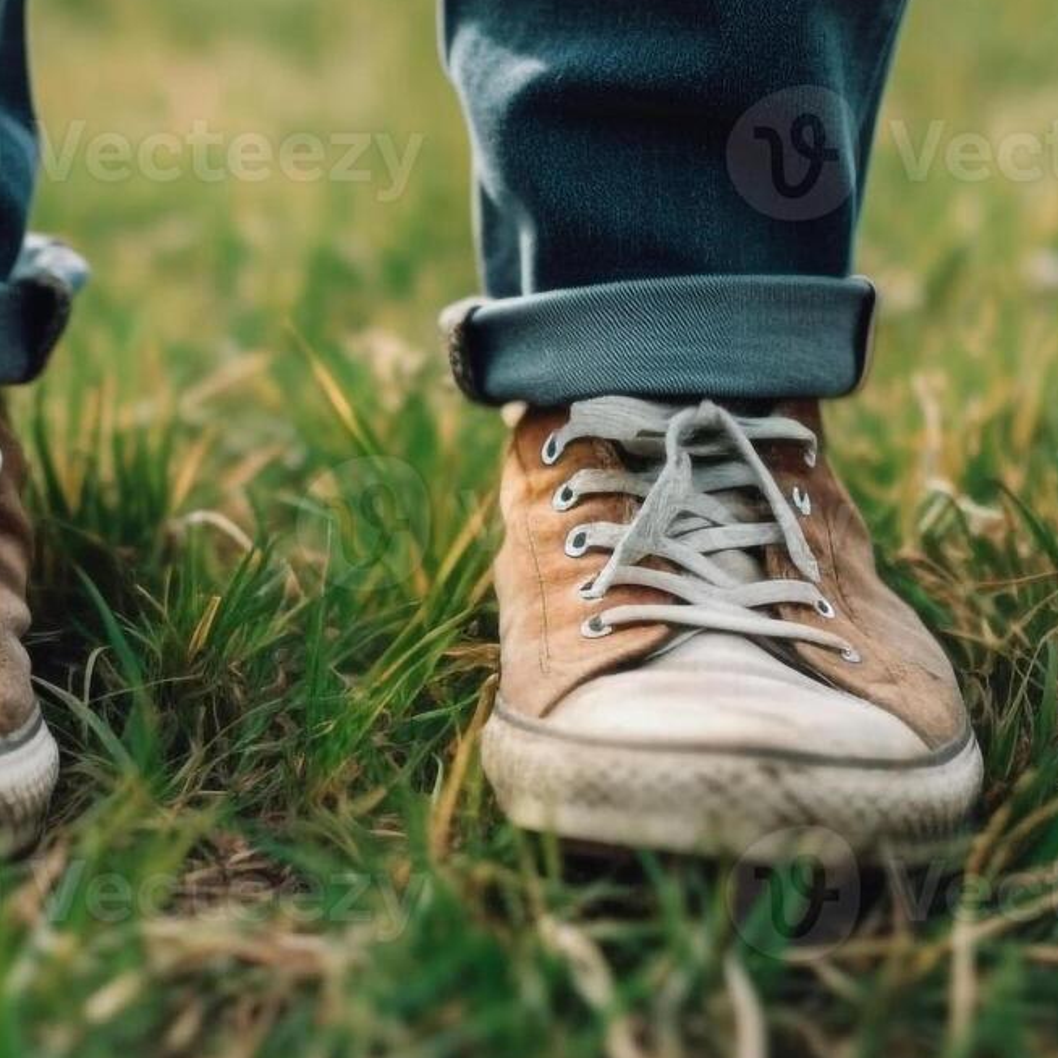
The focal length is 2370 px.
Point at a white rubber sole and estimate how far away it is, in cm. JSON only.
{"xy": [725, 796], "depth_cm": 49.8}
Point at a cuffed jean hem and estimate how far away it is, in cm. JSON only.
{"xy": [667, 338], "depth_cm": 57.7}
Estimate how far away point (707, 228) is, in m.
0.582
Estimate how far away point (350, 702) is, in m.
0.568
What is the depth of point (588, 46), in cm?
57.4
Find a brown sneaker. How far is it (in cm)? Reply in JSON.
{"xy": [707, 643], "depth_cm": 54.2}
